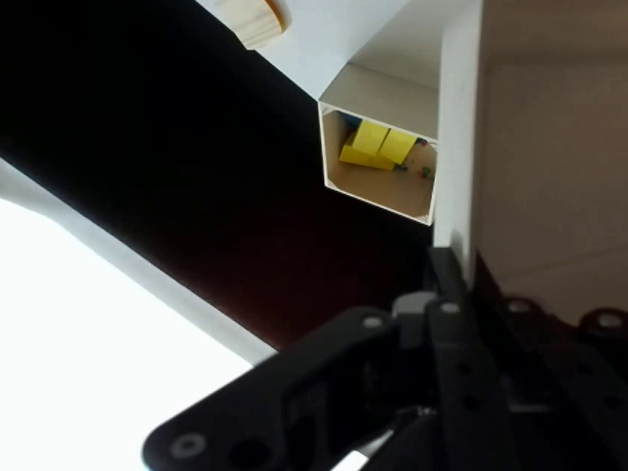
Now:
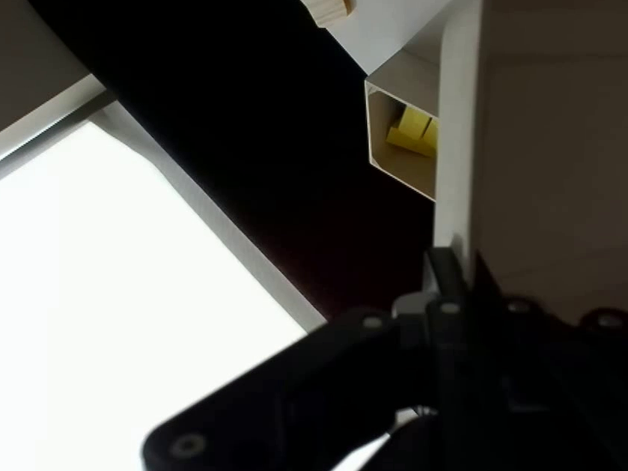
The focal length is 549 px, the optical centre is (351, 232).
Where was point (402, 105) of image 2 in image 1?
[356, 121]
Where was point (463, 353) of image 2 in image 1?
on the gripper
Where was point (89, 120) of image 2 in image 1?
out of view
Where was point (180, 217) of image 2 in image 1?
[93, 272]
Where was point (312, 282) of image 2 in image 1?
[255, 315]
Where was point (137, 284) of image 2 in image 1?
[57, 356]
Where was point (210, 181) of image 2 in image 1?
[123, 227]
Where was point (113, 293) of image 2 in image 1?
[30, 373]
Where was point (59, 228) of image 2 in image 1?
out of view
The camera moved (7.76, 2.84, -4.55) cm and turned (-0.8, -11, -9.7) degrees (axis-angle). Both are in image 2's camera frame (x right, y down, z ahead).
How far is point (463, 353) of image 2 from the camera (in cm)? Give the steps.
In image 1: it moves with the camera, so can't triangulate
Depth by eye: about 10.2 cm
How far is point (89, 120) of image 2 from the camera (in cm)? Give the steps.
In image 1: out of view, so can't triangulate
Depth by eye: about 116.4 cm
